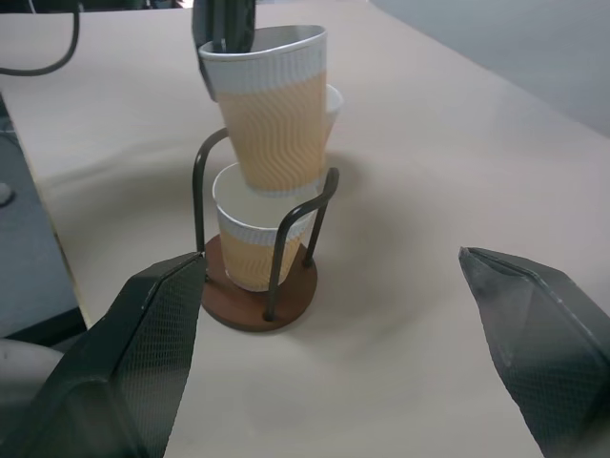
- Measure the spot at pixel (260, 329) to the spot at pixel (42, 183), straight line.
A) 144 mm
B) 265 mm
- B
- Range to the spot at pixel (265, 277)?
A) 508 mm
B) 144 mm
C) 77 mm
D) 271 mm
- D
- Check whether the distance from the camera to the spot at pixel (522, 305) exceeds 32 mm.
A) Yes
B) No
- A
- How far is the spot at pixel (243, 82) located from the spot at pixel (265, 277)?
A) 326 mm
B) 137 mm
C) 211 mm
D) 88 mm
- B
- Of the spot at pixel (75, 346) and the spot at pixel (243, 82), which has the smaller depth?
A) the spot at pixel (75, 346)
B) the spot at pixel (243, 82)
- A
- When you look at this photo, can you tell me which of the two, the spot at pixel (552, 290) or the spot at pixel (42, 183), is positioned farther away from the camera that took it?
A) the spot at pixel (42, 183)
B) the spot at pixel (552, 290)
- A
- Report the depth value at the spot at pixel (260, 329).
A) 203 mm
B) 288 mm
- B
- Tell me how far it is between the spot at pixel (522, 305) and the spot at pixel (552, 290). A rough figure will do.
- 8 mm
